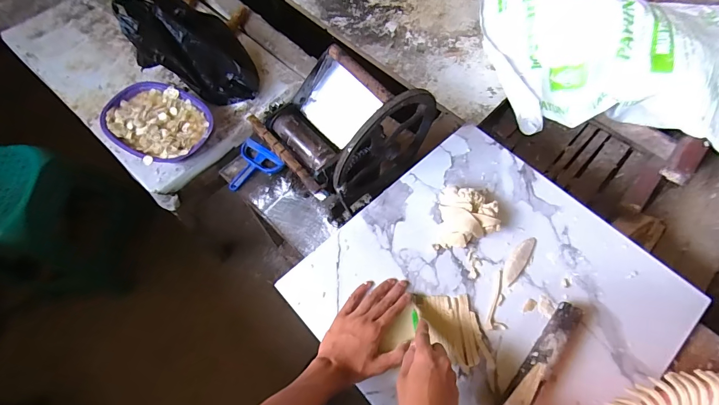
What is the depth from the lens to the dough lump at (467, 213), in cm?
63.4
